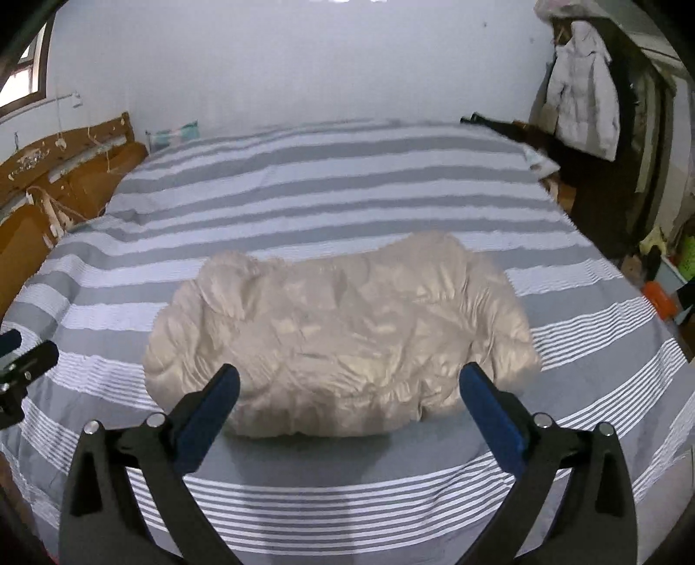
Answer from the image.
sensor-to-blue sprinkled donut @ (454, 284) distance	blue sprinkled donut not visible
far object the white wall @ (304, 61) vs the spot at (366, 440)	the white wall @ (304, 61)
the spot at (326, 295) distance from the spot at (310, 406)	12.1 cm
